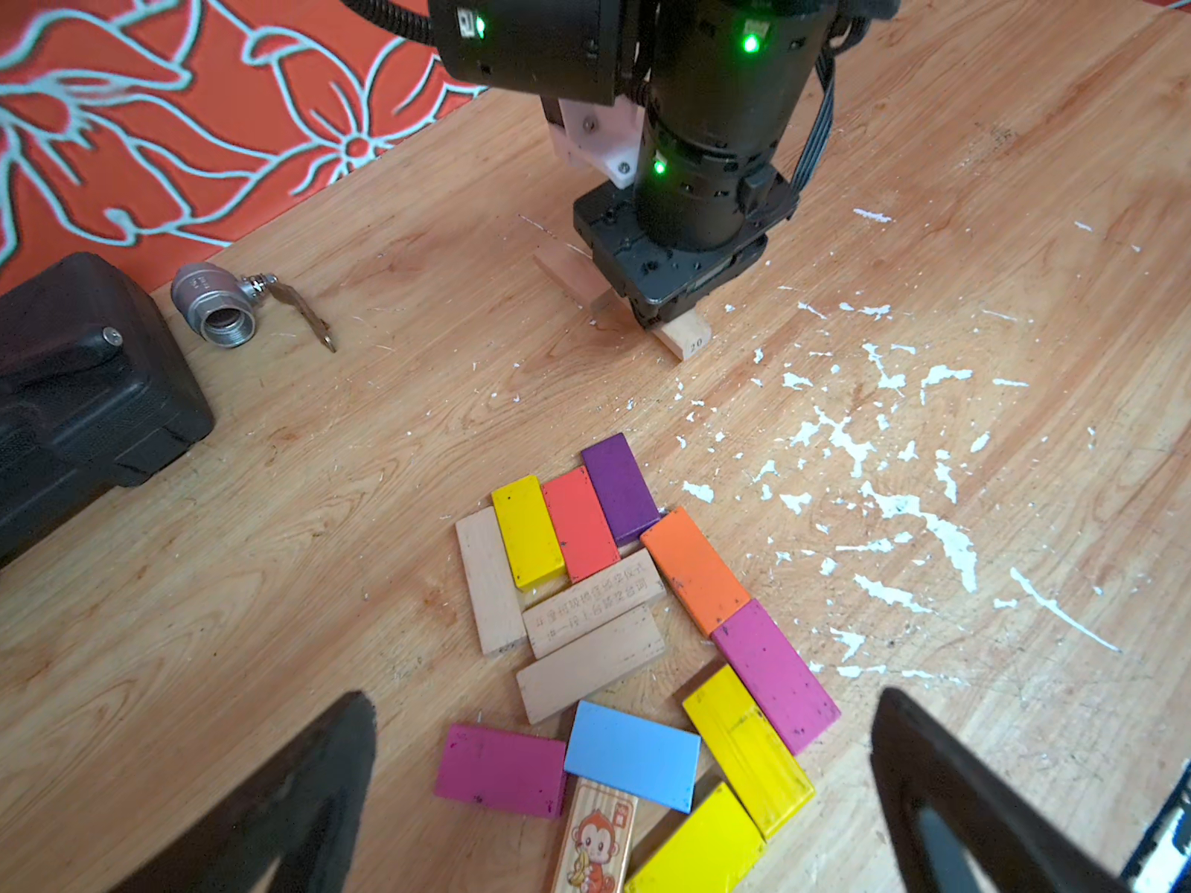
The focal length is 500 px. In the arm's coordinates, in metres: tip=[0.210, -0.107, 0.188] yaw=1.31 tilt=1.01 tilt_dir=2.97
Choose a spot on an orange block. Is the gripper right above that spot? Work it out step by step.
Orange block: pixel (709, 590)
Spot straight below the gripper: (670, 734)
Error right in the picture ≈ 0.024 m
Error up in the picture ≈ 0.061 m
Picture right, in the arm's axes = (cos(yaw), sin(yaw)) = (cos(1.31), sin(1.31)) = (0.258, 0.966)
Picture up, in the arm's axes = (-sin(yaw), cos(yaw)) = (-0.966, 0.258)
Move = error right · picture right + error up · picture up = 0.024 · (0.258, 0.966) + 0.061 · (-0.966, 0.258) = (-0.053, 0.039) m
Target = tip + move = (0.210, -0.107) + (-0.053, 0.039) = (0.157, -0.068) m
Length of the move = √((-0.053)² + 0.039²) = 0.066 m
Lined up (within 0.02 m)? 0.066 ≥ 0.02, so no
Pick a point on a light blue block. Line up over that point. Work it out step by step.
Light blue block: pixel (635, 754)
Spot straight below the gripper: (670, 734)
Error right in the picture ≈ -0.017 m
Error up in the picture ≈ -0.008 m
Picture right, in the arm's axes = (cos(yaw), sin(yaw)) = (cos(1.31), sin(1.31)) = (0.258, 0.966)
Picture up, in the arm's axes = (-sin(yaw), cos(yaw)) = (-0.966, 0.258)
Move = error right · picture right + error up · picture up = -0.017 · (0.258, 0.966) + (-0.008) · (-0.966, 0.258) = (0.003, -0.018) m
Target = tip + move = (0.210, -0.107) + (0.003, -0.018) = (0.213, -0.125) m
Length of the move = √(0.003² + (-0.018)²) = 0.018 m
Lined up already (within 0.02 m)? 0.018 < 0.02, so yes
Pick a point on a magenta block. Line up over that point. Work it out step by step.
Magenta block: pixel (799, 708)
Spot straight below the gripper: (670, 734)
Error right in the picture ≈ 0.060 m
Error up in the picture ≈ 0.010 m
Picture right, in the arm's axes = (cos(yaw), sin(yaw)) = (cos(1.31), sin(1.31)) = (0.258, 0.966)
Picture up, in the arm's axes = (-sin(yaw), cos(yaw)) = (-0.966, 0.258)
Move = error right · picture right + error up · picture up = 0.060 · (0.258, 0.966) + 0.010 · (-0.966, 0.258) = (0.006, 0.061) m
Target = tip + move = (0.210, -0.107) + (0.006, 0.061) = (0.216, -0.046) m
Length of the move = √(0.006² + 0.061²) = 0.061 m
Lined up already (within 0.02 m)? 0.061 ≥ 0.02, so no
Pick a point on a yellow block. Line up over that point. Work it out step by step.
Yellow block: pixel (773, 789)
Spot straight below the gripper: (670, 734)
Error right in the picture ≈ 0.045 m
Error up in the picture ≈ -0.020 m
Picture right, in the arm's axes = (cos(yaw), sin(yaw)) = (cos(1.31), sin(1.31)) = (0.258, 0.966)
Picture up, in the arm's axes = (-sin(yaw), cos(yaw)) = (-0.966, 0.258)
Move = error right · picture right + error up · picture up = 0.045 · (0.258, 0.966) + (-0.020) · (-0.966, 0.258) = (0.031, 0.038) m
Target = tip + move = (0.210, -0.107) + (0.031, 0.038) = (0.241, -0.069) m
Length of the move = √(0.031² + 0.038²) = 0.049 m
Lined up already (within 0.02 m)? 0.049 ≥ 0.02, so no
